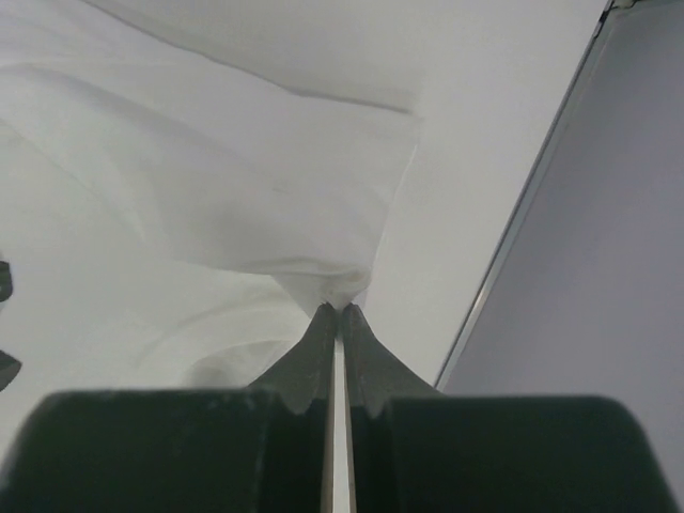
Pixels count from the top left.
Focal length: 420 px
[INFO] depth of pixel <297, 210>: 28.5 centimetres
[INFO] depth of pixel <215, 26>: 23.0 centimetres
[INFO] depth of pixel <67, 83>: 22.0 centimetres
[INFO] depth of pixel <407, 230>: 30.4 centimetres
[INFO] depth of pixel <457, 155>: 30.0 centimetres
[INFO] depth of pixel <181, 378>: 29.3 centimetres
